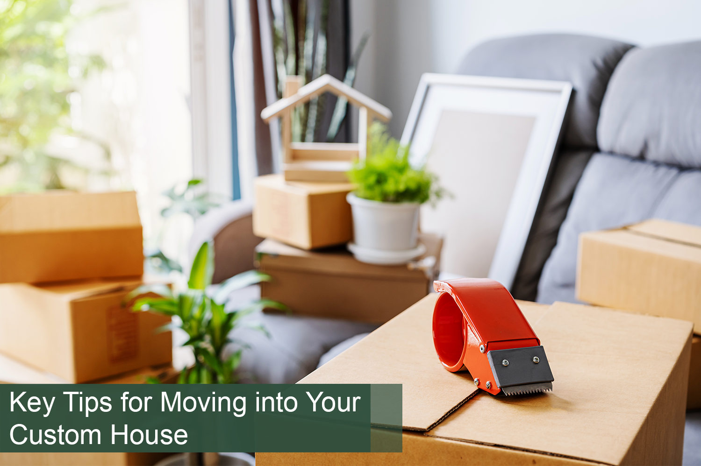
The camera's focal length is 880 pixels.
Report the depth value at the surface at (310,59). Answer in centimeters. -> 223.7 cm
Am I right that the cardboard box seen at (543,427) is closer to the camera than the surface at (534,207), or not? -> yep
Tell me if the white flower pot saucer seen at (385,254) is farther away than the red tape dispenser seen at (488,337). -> yep
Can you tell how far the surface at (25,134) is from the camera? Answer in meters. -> 2.163 m
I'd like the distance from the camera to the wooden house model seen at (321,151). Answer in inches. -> 69.2 in
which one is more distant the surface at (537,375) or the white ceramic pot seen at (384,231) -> the white ceramic pot seen at (384,231)
